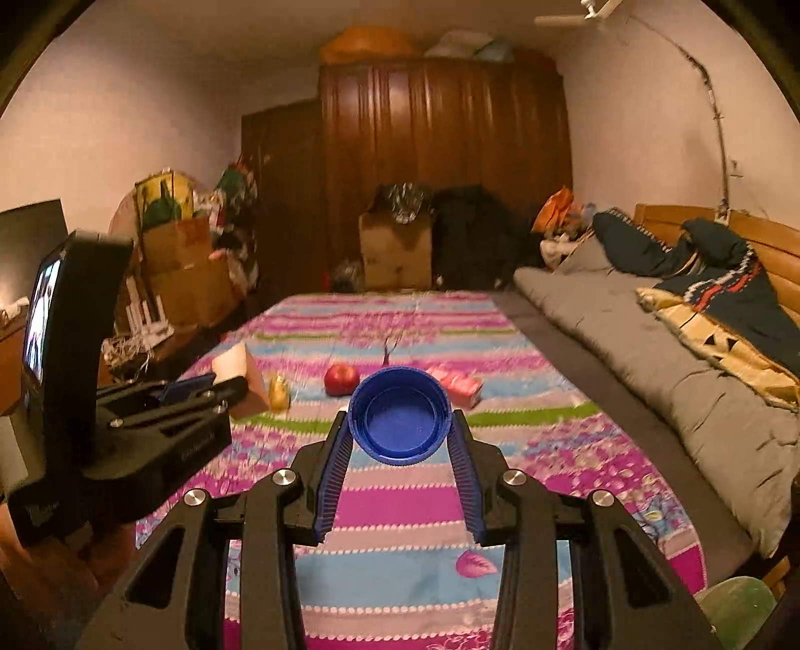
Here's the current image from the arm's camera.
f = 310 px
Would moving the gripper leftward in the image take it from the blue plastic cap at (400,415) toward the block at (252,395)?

Yes

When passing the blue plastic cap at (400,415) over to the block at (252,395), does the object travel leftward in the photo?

Yes

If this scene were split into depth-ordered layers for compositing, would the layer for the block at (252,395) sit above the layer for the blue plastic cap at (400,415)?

No

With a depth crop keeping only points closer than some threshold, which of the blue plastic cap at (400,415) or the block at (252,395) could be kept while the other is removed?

The blue plastic cap

